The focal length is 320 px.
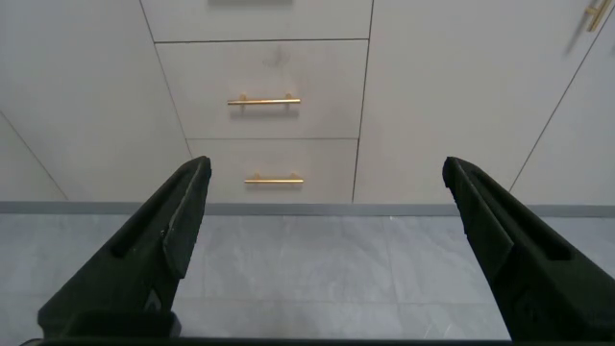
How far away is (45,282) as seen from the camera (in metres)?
0.879

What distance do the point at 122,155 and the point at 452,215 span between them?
949 millimetres

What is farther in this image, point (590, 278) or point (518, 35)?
point (518, 35)

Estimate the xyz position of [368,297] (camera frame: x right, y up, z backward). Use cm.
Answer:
(16.1, -32.2, -80.4)

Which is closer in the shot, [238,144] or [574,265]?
[574,265]

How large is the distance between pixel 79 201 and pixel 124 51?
57.3 cm

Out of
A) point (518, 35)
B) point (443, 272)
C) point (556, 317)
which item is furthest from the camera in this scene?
point (443, 272)

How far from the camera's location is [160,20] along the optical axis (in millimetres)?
582

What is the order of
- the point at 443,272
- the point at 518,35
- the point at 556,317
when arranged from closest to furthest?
1. the point at 556,317
2. the point at 518,35
3. the point at 443,272

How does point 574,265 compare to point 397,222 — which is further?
point 397,222

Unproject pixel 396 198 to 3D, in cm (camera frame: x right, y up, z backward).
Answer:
(27.1, -7.8, -94.1)

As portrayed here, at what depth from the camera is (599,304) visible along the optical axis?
64 mm

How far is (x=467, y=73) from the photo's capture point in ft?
2.190

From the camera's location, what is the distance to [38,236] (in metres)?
0.983

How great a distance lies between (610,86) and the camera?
68.0 centimetres

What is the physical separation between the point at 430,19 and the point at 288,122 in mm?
361

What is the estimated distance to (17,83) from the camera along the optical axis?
67.3 cm

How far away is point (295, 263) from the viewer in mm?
875

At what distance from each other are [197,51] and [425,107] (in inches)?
20.03

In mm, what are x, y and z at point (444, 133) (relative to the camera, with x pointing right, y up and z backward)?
(342, 97, -773)

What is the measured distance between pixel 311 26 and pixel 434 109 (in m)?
0.341

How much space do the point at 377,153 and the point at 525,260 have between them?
749 mm

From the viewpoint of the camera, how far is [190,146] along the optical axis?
0.791 metres
